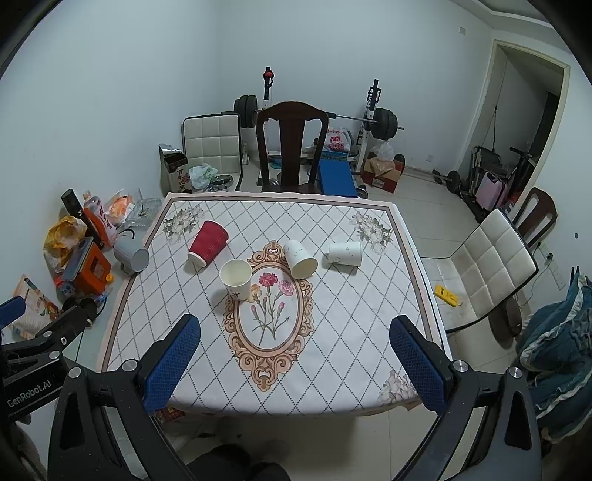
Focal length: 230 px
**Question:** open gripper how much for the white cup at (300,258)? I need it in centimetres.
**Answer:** 6.1 cm.

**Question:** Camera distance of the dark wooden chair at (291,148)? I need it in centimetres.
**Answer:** 124.1 cm.

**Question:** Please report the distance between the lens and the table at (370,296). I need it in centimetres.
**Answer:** 55.2 cm.

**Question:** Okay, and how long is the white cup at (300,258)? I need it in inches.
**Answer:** 4.0 in.

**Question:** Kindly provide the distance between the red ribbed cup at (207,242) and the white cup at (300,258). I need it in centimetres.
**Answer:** 24.3 cm.

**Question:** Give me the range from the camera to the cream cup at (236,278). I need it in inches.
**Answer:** 19.7 in.

